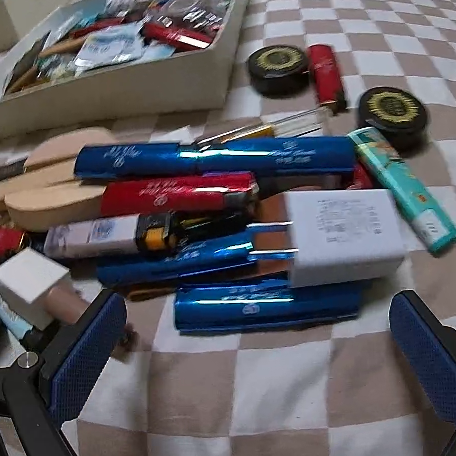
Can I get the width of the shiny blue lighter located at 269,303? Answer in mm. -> 21 millimeters
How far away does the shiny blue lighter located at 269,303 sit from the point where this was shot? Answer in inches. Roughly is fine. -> 5 inches
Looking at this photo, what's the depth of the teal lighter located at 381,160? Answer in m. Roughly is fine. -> 0.16 meters
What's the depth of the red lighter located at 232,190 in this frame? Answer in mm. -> 145 millimeters
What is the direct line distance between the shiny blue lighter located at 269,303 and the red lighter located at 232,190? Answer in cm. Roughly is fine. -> 5 centimeters
